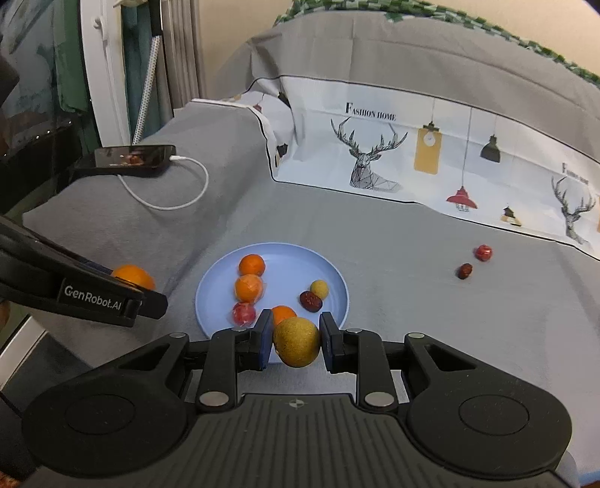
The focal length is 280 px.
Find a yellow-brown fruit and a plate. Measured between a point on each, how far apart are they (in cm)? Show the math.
Yellow-brown fruit: pixel (297, 341), depth: about 12.2 cm
Plate: pixel (337, 277), depth: about 37.8 cm
Offset across the image: about 5.4 cm
Depth offset = 37.8 - 12.2 = 25.6 cm
Total distance = sqrt(offset across the image^2 + depth offset^2) = sqrt(5.4^2 + 25.6^2) = 26.2 cm
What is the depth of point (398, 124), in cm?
60.3
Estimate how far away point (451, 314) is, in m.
0.355
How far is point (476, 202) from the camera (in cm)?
55.9
